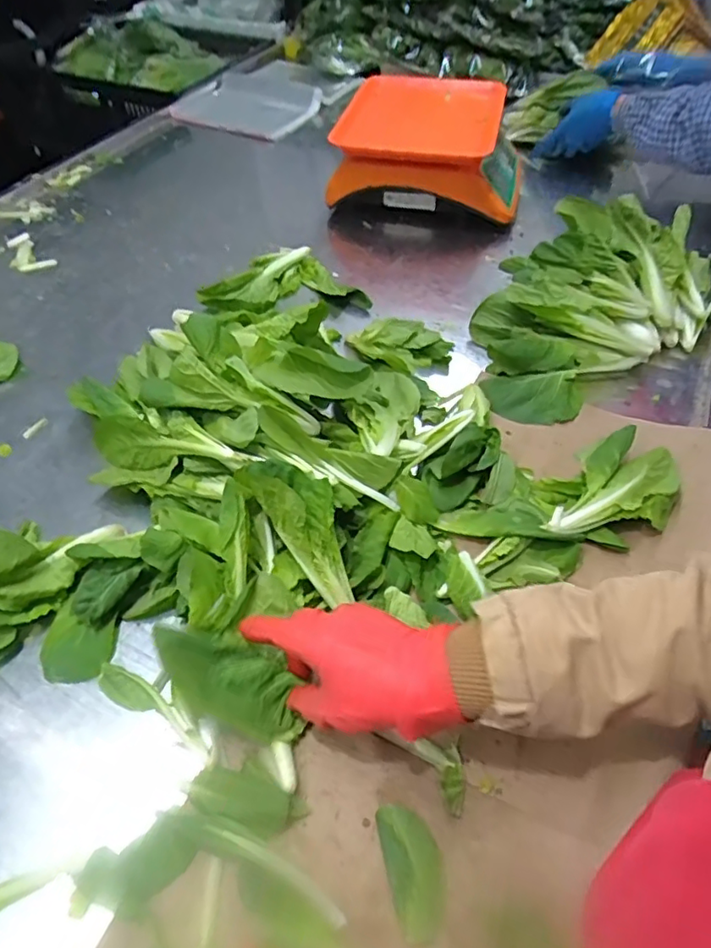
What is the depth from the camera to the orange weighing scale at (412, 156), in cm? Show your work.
Edges: (326, 186), (521, 186)
Real size parallel to the image plane ≈ 29.8 cm
Apparent size = 521 - 326 = 195 px
Focal length ≈ 580 px
Depth = focal length * real size / apparent size = 580 * 29.8 / 195 = 88.6 cm
